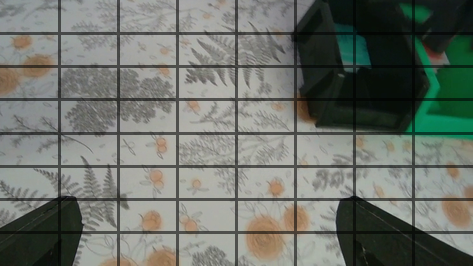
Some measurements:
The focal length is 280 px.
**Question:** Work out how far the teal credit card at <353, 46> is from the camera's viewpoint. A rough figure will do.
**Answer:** Approximately 389 millimeters.

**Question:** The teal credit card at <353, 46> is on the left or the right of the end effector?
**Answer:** For the teal credit card at <353, 46>, it's right.

